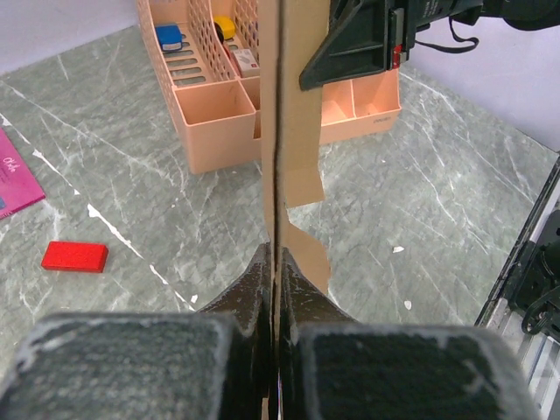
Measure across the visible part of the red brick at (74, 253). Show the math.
Physical size ≈ 3.2 cm
Opposite edges: (74, 271), (75, 242)
Size in the image = √((75 - 74)² + (271 - 242)²) = 29 px
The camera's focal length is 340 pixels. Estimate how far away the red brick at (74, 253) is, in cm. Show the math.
Distance = focal length · physical size / size in the image = 340 · 3.2 / 29 = 37.5 cm
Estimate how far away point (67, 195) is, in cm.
41.0
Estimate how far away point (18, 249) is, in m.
0.368
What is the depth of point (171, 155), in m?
0.464
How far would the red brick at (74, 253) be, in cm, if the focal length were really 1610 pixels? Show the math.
Distance = focal length · physical size / size in the image = 1610 · 3.2 / 29 = 177.7 cm
